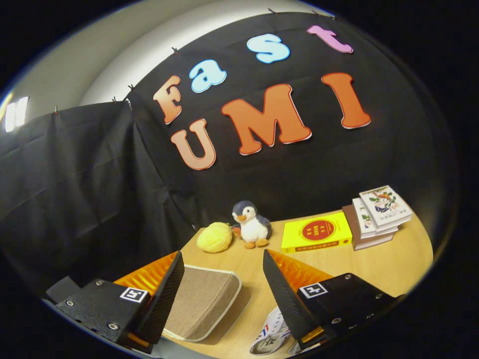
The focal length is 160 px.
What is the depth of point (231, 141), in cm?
83.2
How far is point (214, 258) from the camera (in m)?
0.662
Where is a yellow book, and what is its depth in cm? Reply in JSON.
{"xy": [320, 232], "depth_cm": 48.7}
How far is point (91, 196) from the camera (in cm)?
79.7
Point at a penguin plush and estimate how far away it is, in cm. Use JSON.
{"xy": [256, 227], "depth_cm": 62.0}
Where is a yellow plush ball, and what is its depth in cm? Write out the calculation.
Location: (216, 236)
Edge pixels: (198, 237), (232, 237)
Size in pixels = 232 - 198 = 34 px
Actual size ~ 14.9 cm
Distance = focal length * actual size / size in pixels = 160 * 14.9 / 34 = 70.1 cm
